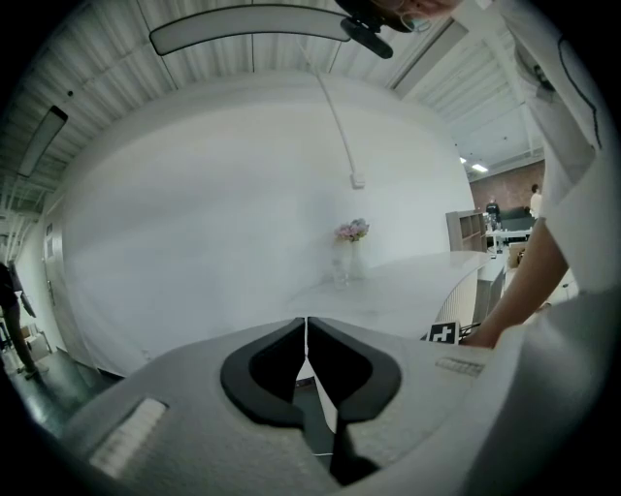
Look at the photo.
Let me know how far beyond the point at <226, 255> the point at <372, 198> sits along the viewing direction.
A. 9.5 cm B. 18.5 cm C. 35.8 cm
B. 18.5 cm
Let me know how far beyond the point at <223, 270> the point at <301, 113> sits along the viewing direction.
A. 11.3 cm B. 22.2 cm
A. 11.3 cm
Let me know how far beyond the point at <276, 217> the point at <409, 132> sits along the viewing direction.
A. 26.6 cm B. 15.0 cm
A. 26.6 cm
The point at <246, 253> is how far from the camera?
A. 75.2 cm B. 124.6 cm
A. 75.2 cm
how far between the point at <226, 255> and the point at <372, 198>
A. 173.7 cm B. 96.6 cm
B. 96.6 cm
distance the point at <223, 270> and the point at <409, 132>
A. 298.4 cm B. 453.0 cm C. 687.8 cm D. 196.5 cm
D. 196.5 cm
